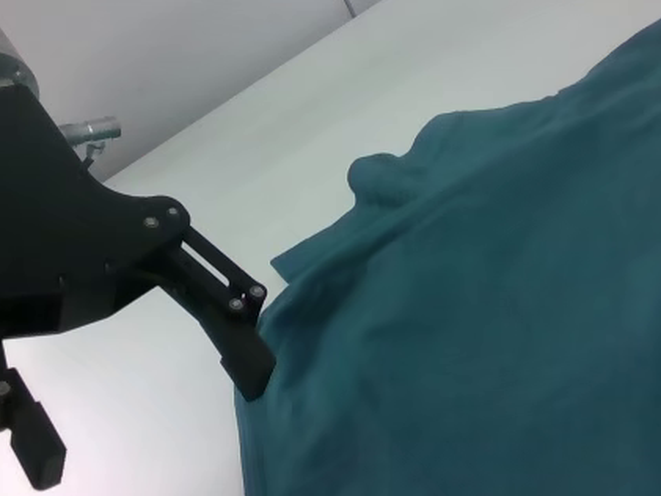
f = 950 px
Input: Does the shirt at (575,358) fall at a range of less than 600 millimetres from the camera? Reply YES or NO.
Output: YES
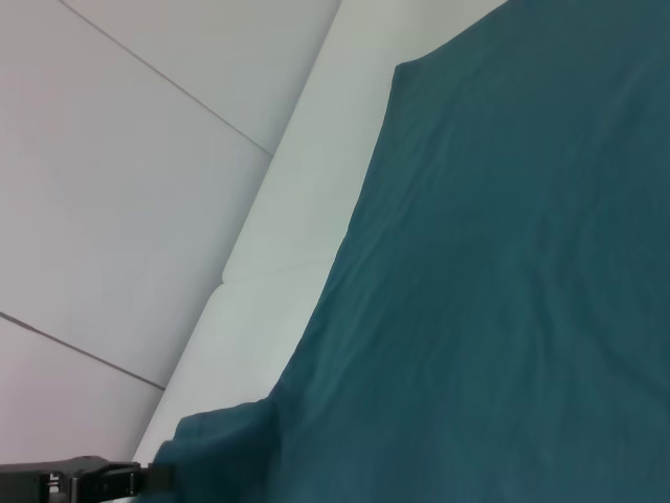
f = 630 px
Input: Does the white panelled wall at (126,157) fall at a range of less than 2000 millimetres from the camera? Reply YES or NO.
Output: YES
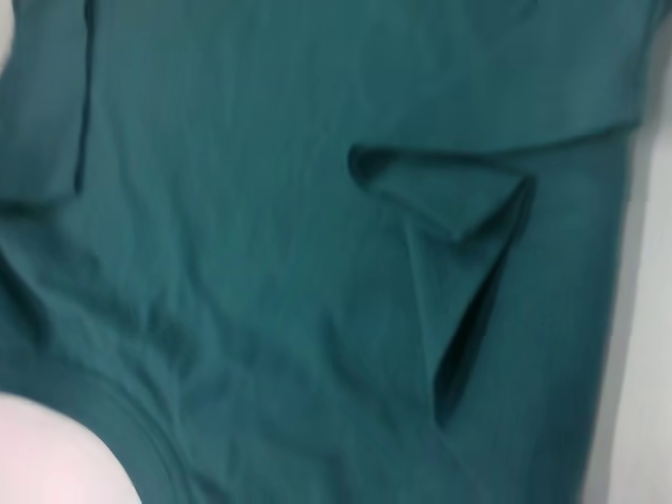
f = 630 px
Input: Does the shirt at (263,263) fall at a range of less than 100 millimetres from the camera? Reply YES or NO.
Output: NO
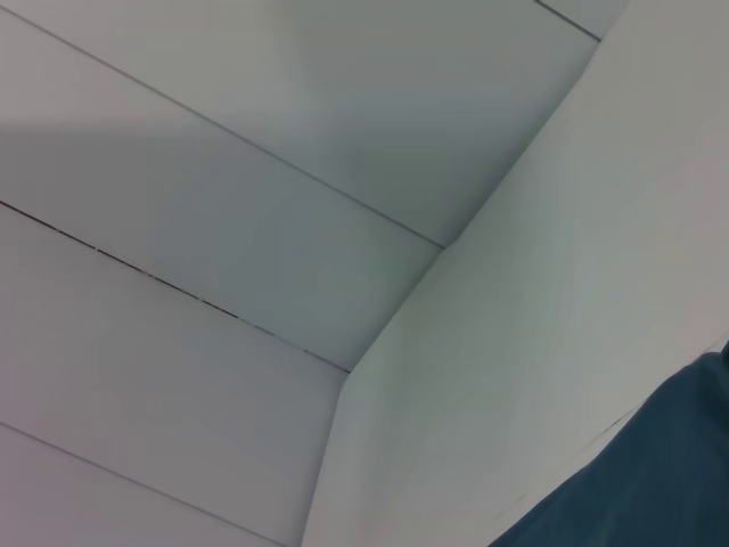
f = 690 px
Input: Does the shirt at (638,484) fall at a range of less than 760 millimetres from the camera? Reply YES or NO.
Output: YES
